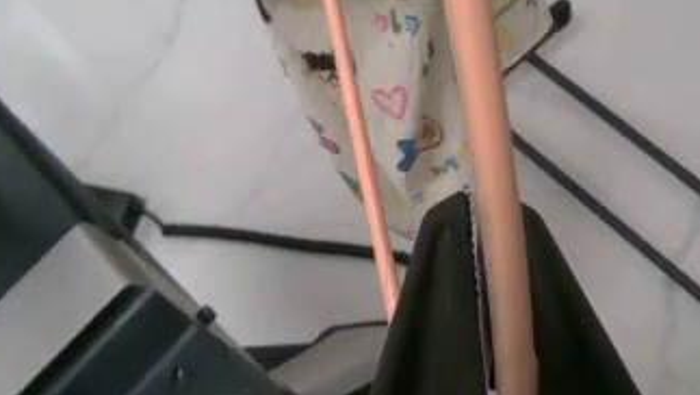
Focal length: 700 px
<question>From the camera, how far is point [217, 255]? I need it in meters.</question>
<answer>1.210 meters or so.</answer>
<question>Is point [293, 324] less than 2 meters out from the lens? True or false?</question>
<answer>True</answer>
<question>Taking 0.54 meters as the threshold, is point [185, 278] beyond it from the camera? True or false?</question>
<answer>True</answer>
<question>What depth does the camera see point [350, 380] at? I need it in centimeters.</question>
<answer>About 80.4 centimeters.</answer>
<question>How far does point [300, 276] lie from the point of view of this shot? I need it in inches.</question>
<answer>The depth is 45.8 inches.</answer>
